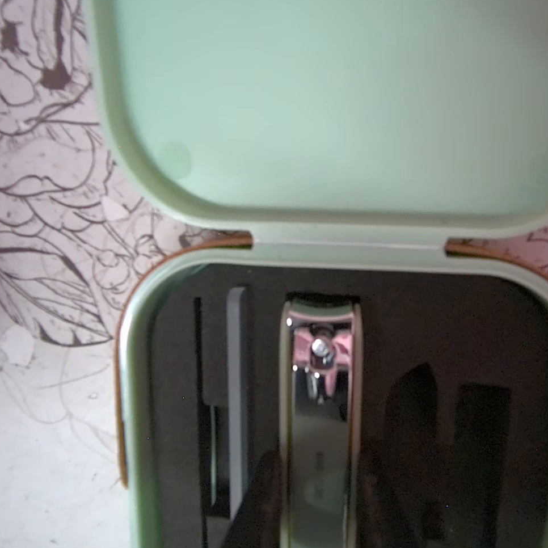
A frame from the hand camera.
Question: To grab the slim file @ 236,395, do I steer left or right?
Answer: From what I can see, left.

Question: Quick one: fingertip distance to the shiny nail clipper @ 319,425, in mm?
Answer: 14 mm.

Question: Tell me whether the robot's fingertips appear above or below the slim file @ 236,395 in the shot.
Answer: The robot's fingertips appear below the slim file @ 236,395 in the shot.

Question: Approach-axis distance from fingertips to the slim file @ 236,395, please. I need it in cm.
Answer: 0.8 cm in the pointing direction.

